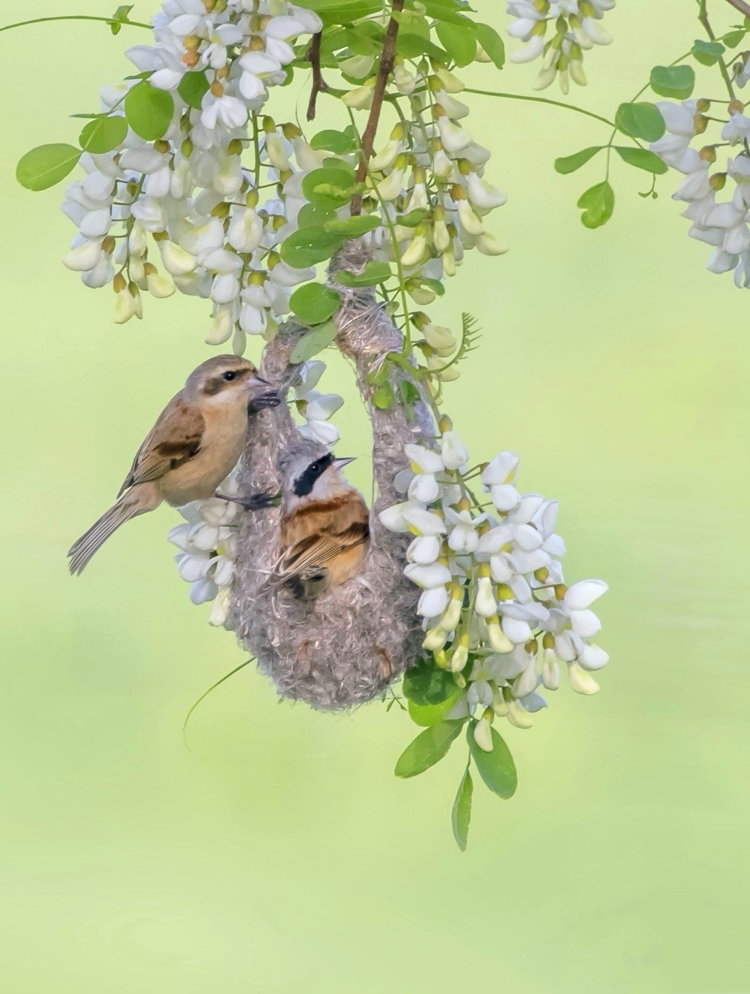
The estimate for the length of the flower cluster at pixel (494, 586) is 4.2 in.
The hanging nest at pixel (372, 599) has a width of 2.7 in.
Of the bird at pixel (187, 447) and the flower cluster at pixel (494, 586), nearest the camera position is the flower cluster.
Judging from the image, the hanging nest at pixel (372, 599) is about 7.4 in long.
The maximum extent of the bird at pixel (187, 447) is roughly 4.5 in.
